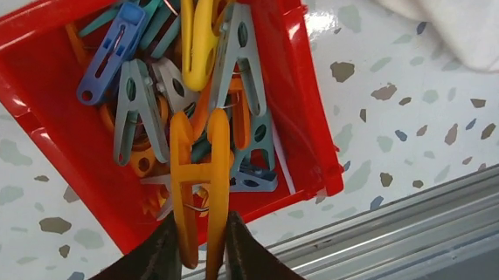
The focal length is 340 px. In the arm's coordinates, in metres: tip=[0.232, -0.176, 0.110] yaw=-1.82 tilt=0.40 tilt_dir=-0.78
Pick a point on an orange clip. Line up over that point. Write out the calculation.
Orange clip: pixel (187, 174)
Spot straight below the gripper: (206, 214)
Error right in the image: about -0.009 m
Error up in the image: about 0.026 m
Image right, in the arm's axes = (cos(yaw), sin(yaw)) = (cos(-1.82), sin(-1.82)) = (-0.247, -0.969)
Image up, in the arm's axes = (-sin(yaw), cos(yaw)) = (0.969, -0.247)
Move = error right * image right + error up * image up = -0.009 * (-0.247, -0.969) + 0.026 * (0.969, -0.247) = (0.027, 0.002) m
New position = tip + move = (0.232, -0.176) + (0.027, 0.002) = (0.259, -0.174) m
Distance to move = sqrt(0.027^2 + 0.002^2) = 0.027 m
Lined up before moving (within 0.02 m)? 0.027 >= 0.02, so no
